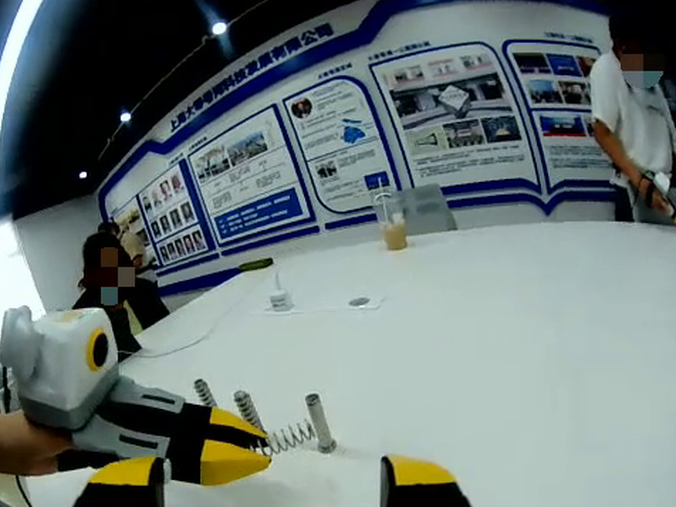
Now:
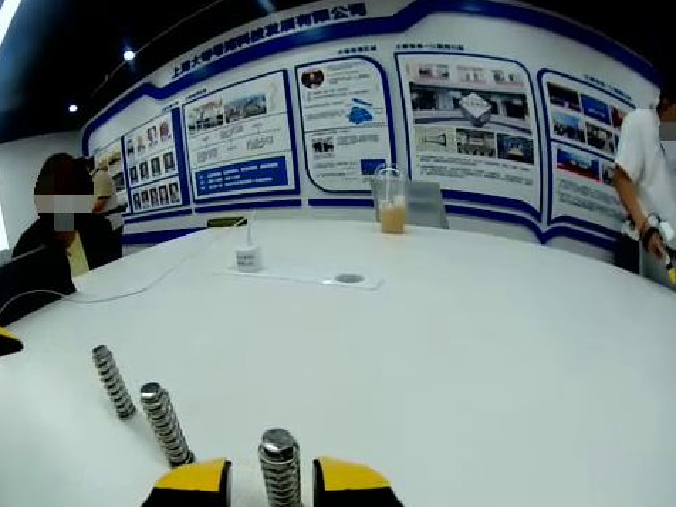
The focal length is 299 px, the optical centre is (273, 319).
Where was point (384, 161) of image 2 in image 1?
[385, 173]
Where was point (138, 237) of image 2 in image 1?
[173, 288]
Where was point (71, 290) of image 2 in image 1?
[137, 348]
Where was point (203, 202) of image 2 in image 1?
[228, 244]
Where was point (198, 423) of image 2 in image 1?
[265, 418]
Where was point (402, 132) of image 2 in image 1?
[395, 141]
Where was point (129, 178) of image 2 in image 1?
[152, 233]
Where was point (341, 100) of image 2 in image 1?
[332, 123]
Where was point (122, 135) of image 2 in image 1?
[137, 193]
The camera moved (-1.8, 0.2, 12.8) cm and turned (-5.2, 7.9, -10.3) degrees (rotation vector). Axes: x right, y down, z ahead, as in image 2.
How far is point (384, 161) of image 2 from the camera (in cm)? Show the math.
Same point in image 1: (385, 173)
Lens distortion: too large to triangulate
Depth by eye ≈ 174.4 cm
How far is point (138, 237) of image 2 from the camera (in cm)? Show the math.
Same point in image 1: (173, 288)
Lens distortion: too large to triangulate
Depth by eye ≈ 359.1 cm
